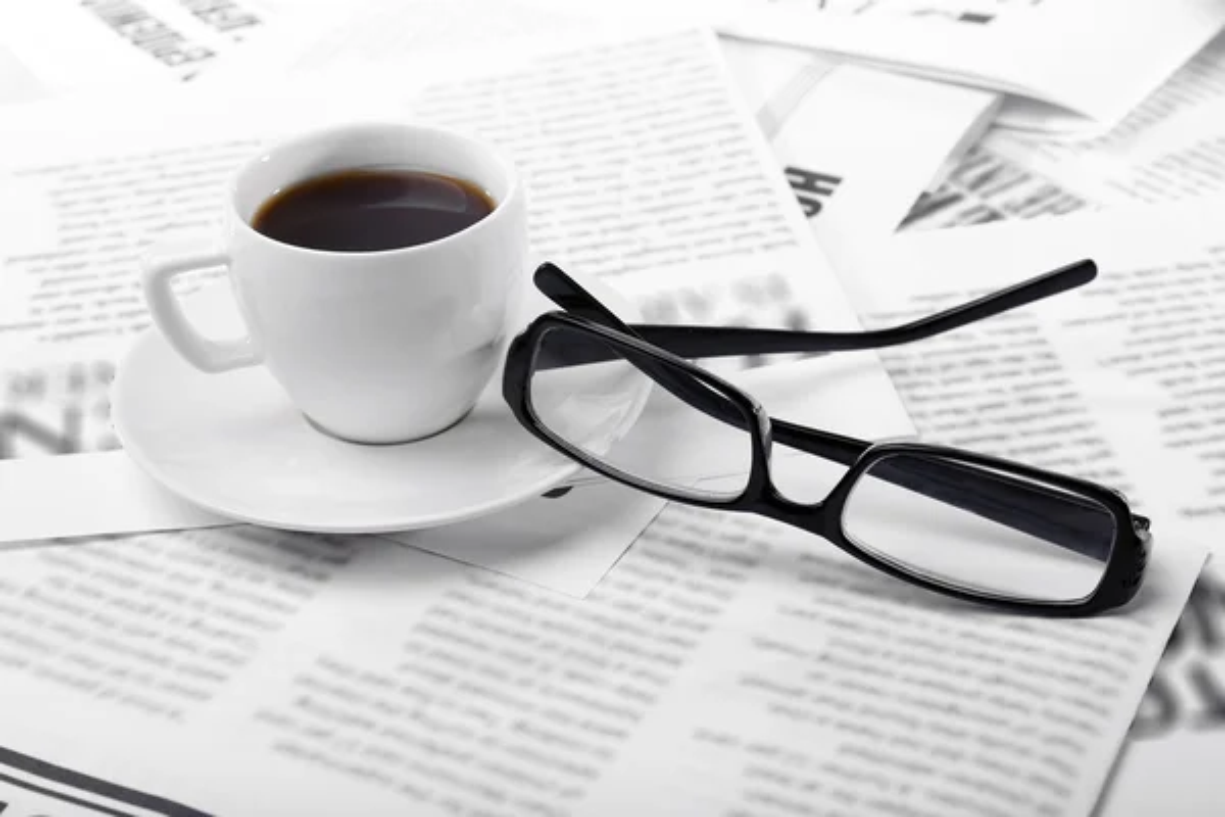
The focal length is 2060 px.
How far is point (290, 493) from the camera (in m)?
0.440
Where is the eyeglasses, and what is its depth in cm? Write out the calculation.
Pixel: (883, 483)
Endpoints: (515, 348), (1146, 556)
Size in pixels = √((1146 − 515)² + (556 − 348)²) = 664 px
Physical size ≈ 14.3 cm
Depth = focal length × physical size / size in pixels = 2060 × 14.3 / 664 = 44.4 cm
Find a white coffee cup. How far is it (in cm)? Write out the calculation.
Pixel: (364, 301)
Endpoints: (152, 309), (523, 276)
Size in pixels = √((523 − 152)² + (309 − 276)²) = 372 px
Physical size ≈ 8.0 cm
Depth = focal length × physical size / size in pixels = 2060 × 8.0 / 372 = 44.3 cm
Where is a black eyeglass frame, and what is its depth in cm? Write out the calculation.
Pixel: (834, 503)
Endpoints: (509, 368), (1140, 577)
Size in pixels = √((1140 − 509)² + (577 − 368)²) = 665 px
Physical size ≈ 14.1 cm
Depth = focal length × physical size / size in pixels = 2060 × 14.1 / 665 = 43.7 cm
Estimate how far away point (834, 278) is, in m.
0.531
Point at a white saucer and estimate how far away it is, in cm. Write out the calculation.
Pixel: (317, 468)
Endpoints: (113, 415), (619, 436)
Size in pixels = √((619 − 113)² + (436 − 415)²) = 506 px
Physical size ≈ 11.1 cm
Depth = focal length × physical size / size in pixels = 2060 × 11.1 / 506 = 45.2 cm
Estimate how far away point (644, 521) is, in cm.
45.2
